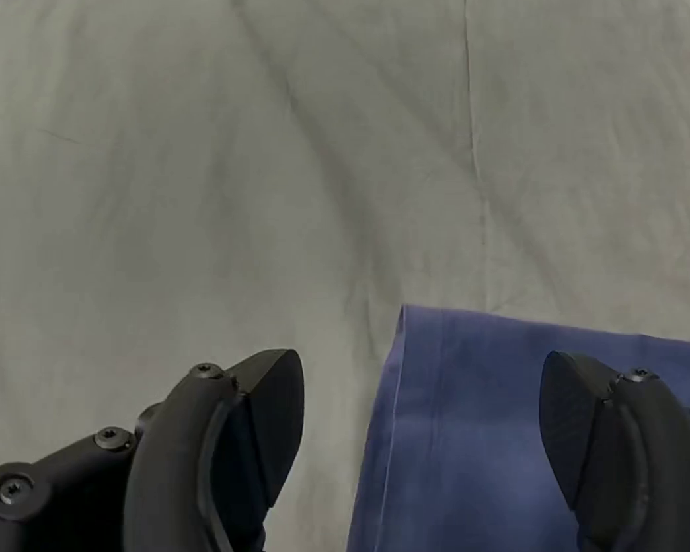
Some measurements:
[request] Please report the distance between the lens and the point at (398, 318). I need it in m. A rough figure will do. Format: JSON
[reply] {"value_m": 0.16}
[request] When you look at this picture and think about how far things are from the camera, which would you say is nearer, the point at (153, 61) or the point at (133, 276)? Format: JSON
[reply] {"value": "point at (133, 276)"}
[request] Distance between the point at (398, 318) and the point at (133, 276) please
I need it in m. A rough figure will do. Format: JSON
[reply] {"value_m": 0.13}
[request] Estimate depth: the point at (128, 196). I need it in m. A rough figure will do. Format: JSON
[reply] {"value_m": 0.20}
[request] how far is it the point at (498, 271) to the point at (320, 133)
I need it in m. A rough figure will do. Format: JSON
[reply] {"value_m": 0.13}
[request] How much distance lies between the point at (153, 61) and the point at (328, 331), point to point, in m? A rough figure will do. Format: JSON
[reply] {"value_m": 0.25}
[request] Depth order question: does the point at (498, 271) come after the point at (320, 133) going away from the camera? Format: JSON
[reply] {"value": false}
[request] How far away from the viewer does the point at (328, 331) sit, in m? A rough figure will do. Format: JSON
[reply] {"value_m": 0.16}
